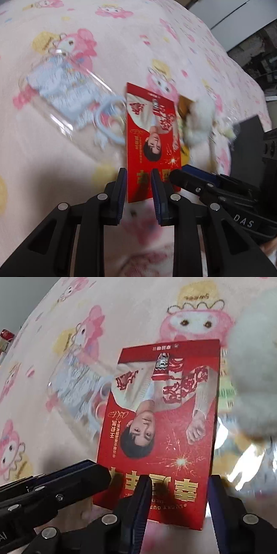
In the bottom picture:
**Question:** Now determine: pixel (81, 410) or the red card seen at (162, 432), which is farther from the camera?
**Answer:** My answer is pixel (81, 410).

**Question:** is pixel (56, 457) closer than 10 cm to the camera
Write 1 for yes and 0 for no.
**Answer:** 0

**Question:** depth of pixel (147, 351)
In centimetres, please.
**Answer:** Looks like 17.2 cm.

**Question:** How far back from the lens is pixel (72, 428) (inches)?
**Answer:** Depth: 8.0 in.

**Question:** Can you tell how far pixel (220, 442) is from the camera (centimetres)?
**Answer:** Around 12.1 cm.

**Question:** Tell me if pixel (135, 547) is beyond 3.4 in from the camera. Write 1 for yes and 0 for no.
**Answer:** 0

